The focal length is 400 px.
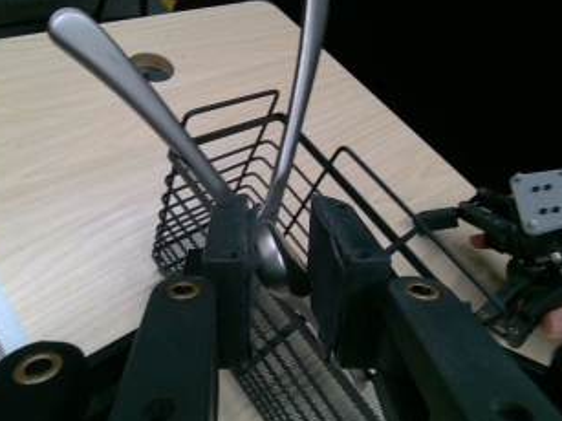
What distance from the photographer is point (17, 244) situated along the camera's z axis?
0.265 m

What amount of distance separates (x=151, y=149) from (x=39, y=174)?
0.095 metres

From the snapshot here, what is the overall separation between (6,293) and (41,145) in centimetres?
13.3

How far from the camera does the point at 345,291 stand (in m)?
0.079

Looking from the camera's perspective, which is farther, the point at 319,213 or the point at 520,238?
the point at 520,238

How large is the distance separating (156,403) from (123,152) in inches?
12.94

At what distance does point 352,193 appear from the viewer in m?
0.220

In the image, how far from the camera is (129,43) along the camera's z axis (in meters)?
0.428

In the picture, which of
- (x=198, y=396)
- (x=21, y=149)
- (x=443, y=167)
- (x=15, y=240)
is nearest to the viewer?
(x=198, y=396)

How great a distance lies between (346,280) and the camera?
7.9 cm

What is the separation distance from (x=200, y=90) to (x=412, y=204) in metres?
0.255

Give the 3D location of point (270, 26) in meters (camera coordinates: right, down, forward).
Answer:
(-0.016, -0.251, 0.541)

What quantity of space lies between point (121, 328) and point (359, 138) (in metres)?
0.327

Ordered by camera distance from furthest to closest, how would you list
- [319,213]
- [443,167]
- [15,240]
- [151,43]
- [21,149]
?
[443,167] > [151,43] > [21,149] > [15,240] > [319,213]

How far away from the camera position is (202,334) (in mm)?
58

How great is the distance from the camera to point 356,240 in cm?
8.5

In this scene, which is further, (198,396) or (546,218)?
(546,218)

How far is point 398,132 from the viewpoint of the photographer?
495 mm

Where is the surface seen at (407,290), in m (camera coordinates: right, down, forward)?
(0.022, 0.014, 0.072)

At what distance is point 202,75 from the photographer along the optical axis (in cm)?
43.5

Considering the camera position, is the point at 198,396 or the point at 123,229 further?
the point at 123,229

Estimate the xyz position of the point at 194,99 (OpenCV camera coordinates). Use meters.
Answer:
(-0.091, -0.116, 0.410)

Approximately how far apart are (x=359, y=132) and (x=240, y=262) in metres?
0.419
